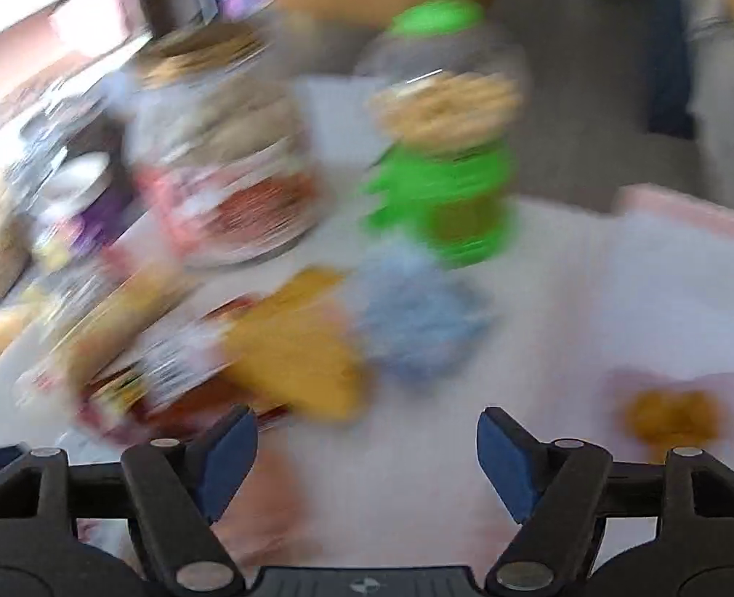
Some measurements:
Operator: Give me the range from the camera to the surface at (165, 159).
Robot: The depth is 0.304 meters.
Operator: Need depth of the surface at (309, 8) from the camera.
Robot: About 1.498 meters from the camera.
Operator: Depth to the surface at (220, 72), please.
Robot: The surface at (220, 72) sits about 0.285 meters away.
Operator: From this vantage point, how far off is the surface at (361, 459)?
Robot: Around 0.246 meters.
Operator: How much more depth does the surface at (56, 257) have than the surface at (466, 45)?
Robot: Approximately 0.292 meters.
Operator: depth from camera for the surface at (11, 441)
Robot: Its depth is about 0.272 meters.
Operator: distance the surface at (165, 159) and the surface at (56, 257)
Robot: Just about 0.342 meters.
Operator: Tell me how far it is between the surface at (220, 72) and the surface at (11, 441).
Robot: Around 0.256 meters.
